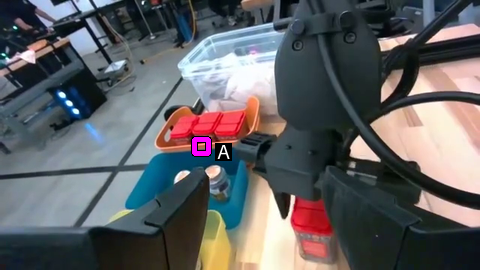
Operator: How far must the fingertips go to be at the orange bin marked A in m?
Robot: About 0.359 meters.
